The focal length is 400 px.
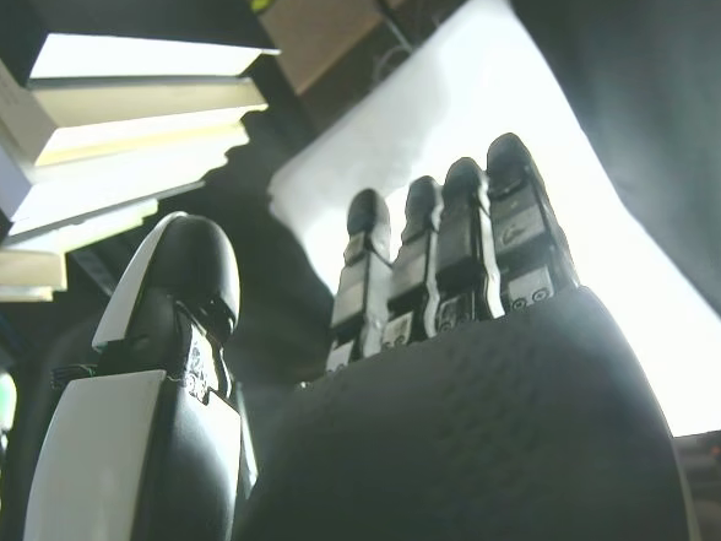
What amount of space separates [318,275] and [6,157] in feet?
2.849

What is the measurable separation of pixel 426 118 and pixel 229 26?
50.1cm

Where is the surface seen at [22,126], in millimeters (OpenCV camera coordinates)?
(-157, -67, 194)

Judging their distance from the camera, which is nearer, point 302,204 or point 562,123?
point 562,123

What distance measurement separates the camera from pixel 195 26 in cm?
23.6

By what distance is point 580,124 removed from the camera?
2.096ft

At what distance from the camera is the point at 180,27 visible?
0.227m

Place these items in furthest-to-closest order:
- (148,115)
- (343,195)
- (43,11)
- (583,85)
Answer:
(343,195) → (583,85) → (148,115) → (43,11)

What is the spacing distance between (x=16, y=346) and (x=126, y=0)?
606mm

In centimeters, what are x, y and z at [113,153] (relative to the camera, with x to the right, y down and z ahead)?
(-14.1, -6.6, 23.8)

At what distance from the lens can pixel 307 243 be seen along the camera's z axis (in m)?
1.015

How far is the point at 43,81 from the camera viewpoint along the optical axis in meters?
0.186

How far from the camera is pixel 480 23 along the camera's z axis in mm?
582

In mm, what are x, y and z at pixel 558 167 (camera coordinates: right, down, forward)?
(335, -175, 674)

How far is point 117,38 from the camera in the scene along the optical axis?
0.192 meters

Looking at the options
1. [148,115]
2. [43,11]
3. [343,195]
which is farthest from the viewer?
[343,195]

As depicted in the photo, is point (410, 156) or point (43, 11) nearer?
point (43, 11)

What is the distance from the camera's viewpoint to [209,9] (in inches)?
9.95

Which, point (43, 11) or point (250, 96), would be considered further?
point (250, 96)

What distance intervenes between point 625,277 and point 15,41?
0.863m

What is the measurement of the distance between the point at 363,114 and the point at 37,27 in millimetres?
631

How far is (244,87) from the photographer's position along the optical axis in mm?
309

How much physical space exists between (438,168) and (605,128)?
0.278 m
